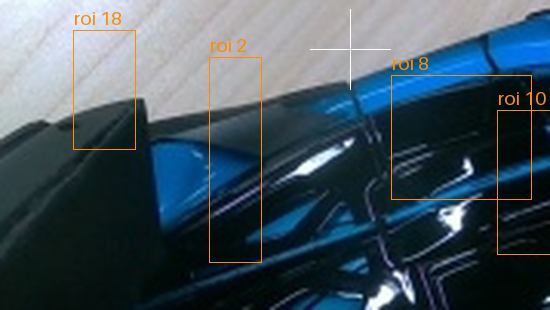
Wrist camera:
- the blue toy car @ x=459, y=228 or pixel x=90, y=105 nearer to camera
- The blue toy car @ x=459, y=228 is the nearer one.
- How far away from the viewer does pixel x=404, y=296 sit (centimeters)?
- It's about 8.7 centimetres away.
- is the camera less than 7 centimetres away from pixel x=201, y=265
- No.
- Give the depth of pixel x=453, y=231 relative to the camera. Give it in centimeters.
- Roughly 8.8 centimetres from the viewpoint.
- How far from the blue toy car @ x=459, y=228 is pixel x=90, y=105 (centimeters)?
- approx 9.3 centimetres
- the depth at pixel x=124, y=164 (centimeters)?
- Close to 8.5 centimetres.
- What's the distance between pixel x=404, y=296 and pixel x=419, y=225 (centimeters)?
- About 0.9 centimetres, straight-line.
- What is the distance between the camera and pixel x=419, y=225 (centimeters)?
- Roughly 8.9 centimetres from the viewpoint.
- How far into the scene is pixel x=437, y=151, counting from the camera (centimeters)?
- Estimated at 9.4 centimetres.
